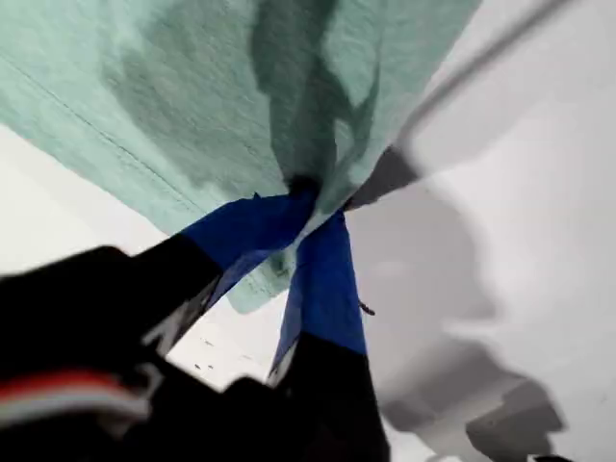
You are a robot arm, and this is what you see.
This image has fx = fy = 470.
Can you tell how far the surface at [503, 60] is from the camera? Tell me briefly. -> About 11.4 centimeters.
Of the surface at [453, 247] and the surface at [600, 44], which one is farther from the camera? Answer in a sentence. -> I think the surface at [453, 247].
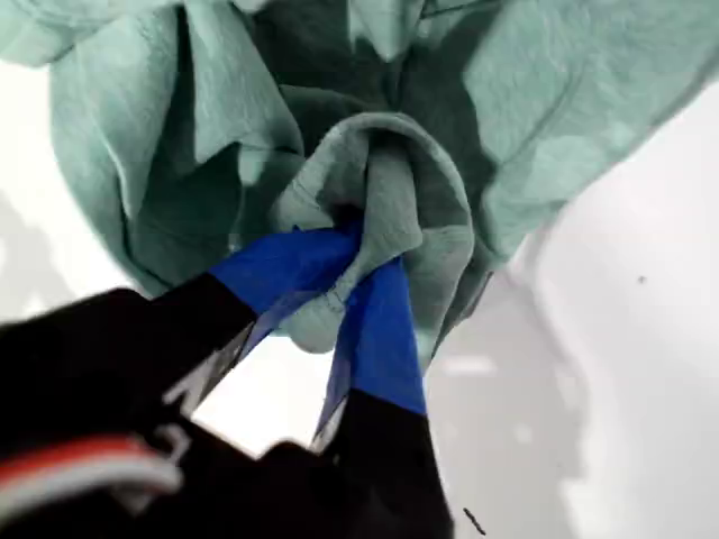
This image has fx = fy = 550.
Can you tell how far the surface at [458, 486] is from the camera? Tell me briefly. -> About 28.2 centimeters.
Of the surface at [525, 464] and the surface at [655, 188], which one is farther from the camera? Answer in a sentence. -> I think the surface at [525, 464].
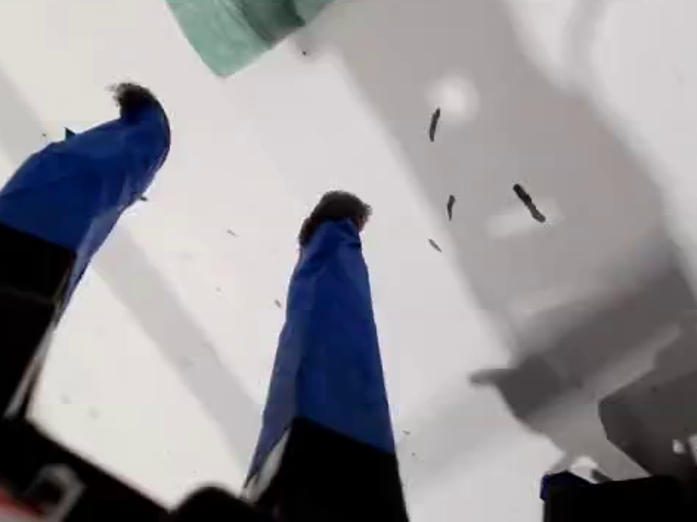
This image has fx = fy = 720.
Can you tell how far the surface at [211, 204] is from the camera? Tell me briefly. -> About 28.0 centimeters.
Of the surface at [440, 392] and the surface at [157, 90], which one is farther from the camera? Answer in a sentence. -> I think the surface at [440, 392].
